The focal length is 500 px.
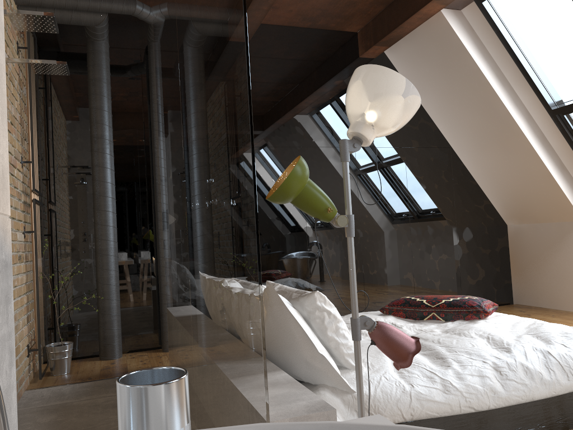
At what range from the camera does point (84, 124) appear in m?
4.78

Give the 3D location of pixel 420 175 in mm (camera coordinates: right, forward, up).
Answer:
(1618, 5990, 476)

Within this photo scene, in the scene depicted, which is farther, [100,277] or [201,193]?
[100,277]

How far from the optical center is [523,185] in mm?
5671

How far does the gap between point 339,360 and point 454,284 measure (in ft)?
14.0

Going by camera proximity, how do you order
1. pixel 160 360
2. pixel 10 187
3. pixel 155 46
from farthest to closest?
1. pixel 160 360
2. pixel 155 46
3. pixel 10 187

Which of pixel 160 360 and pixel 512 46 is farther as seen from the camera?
pixel 512 46

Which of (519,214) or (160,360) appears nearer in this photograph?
(160,360)

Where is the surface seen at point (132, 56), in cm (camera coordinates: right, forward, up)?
(-154, 497, 159)

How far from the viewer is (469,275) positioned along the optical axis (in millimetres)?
6135

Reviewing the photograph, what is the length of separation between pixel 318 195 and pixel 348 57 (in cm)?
457

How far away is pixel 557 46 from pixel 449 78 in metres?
1.12

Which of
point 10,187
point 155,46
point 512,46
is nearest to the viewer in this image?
point 10,187

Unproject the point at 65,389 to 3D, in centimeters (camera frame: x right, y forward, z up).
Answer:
(-162, 364, -128)

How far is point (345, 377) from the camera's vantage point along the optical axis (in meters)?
2.14

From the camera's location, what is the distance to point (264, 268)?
5281 mm

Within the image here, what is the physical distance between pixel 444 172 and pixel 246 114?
5.08 m

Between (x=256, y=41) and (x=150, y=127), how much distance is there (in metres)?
1.51

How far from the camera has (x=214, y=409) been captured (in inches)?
85.4

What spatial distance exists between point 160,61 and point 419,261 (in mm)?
3763

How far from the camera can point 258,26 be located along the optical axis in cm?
498

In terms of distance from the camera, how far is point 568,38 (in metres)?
4.41

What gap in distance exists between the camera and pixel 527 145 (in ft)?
17.1
